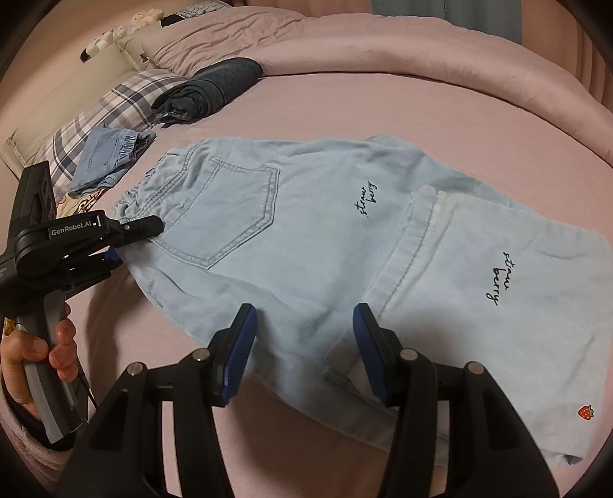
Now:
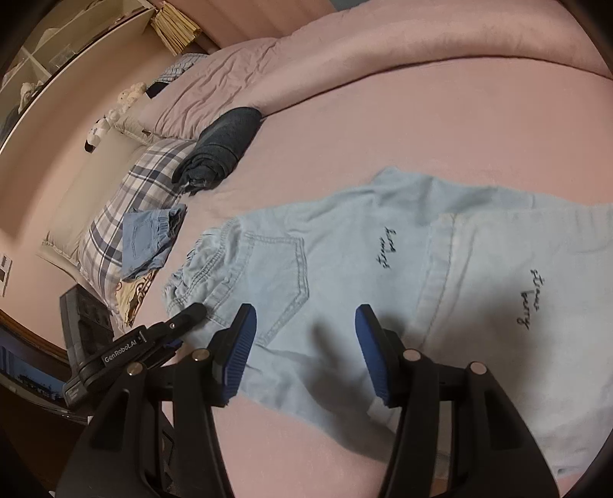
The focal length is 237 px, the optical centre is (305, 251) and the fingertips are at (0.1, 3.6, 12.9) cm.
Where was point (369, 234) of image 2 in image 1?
[351, 181]
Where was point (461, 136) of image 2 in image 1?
[454, 140]
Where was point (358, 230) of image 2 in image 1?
[340, 175]
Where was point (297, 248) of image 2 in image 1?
[271, 176]
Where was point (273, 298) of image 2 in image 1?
[231, 220]
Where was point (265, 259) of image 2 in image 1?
[230, 185]
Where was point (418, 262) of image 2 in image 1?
[394, 220]
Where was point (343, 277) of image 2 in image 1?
[316, 211]
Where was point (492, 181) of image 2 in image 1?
[476, 177]
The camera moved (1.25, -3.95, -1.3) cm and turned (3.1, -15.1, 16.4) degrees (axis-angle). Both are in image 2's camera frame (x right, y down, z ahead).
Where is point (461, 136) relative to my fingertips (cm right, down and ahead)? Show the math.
Same point in image 1: (454, 140)
Lens distortion: too large to triangulate
Depth ≈ 16.9 cm
Right of the camera ≈ 14.9 cm
Down from the camera ≈ -10.9 cm
Offset = (right, down, depth) - fingertips = (14.9, -10.9, 16.9) - (0.1, 3.6, 12.9) = (14.8, -14.5, 4.0) cm
Between the fingers? no
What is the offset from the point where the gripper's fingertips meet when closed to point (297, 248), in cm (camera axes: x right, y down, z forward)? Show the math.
Same point in image 1: (271, 176)
Lens distortion: small
Corrected for the turn = (271, 176) rotated by (-3.1, 15.1, -16.4) degrees = (316, 194)
Shift in y = 194 - 248 = -54 px
Pixels from centre = 194 - 251 = -57 px
Depth = (focal length * move down - pixels from centre * move ahead) / shift = (237 * (-3.95) - (-57) * (-1.3)) / (-54) = (-936.15 - 74.1) / (-54) = -1010.25 / (-54) = 18.7 cm
Right of the camera = (x - centre x) * depth / focal length = (297 - 305) * 18.7 / 237 = -0.6 cm
Down from the camera = (y - centre y) * depth / focal length = (248 - 251) * 18.7 / 237 = -0.2 cm
Offset = (right, down, depth) - fingertips = (-0.6, -0.2, 18.7) - (0.1, 3.6, 12.9) = (-0.7, -3.8, 5.8) cm
Between the fingers? no
